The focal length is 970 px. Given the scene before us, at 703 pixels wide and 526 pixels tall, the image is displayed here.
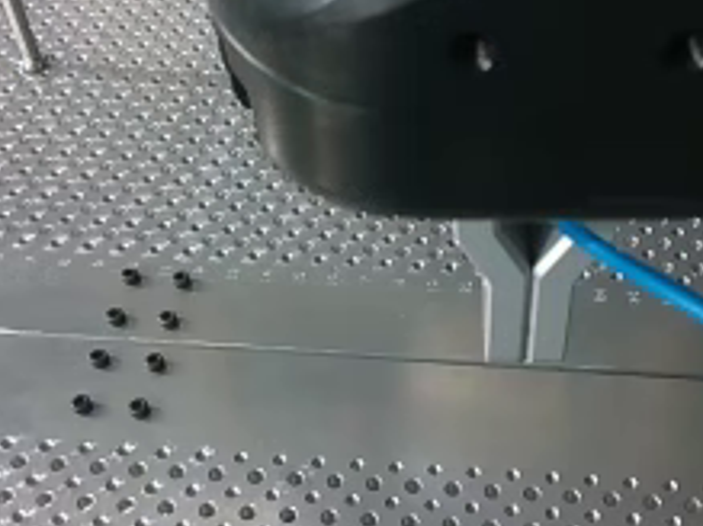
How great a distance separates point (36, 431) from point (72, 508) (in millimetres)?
52

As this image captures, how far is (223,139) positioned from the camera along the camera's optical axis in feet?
2.210

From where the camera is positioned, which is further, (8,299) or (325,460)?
(8,299)

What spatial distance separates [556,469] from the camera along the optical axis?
0.488 metres

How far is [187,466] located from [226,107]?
0.936ft

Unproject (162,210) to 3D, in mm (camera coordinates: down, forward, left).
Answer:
(-33, 631, 118)

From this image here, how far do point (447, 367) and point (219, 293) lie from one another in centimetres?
14.3

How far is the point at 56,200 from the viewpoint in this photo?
0.641m

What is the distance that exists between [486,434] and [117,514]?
0.188 metres

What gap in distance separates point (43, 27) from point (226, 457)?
0.414 m

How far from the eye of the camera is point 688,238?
0.589 meters

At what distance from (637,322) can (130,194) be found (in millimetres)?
328

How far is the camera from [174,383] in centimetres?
54.1

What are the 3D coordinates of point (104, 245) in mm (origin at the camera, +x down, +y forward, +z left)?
(-10, 613, 149)

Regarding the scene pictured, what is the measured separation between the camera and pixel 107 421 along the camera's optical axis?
52.6cm

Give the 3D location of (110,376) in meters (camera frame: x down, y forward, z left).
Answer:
(0.062, 0.545, 0.130)

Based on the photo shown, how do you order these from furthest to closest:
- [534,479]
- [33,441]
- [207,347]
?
[207,347] → [33,441] → [534,479]

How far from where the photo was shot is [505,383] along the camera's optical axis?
52.7 centimetres

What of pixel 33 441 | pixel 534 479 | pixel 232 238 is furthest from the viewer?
pixel 232 238

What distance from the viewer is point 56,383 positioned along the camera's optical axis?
21.48 inches

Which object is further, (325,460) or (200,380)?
(200,380)

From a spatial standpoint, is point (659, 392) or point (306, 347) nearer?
point (659, 392)

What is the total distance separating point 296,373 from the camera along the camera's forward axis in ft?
1.772
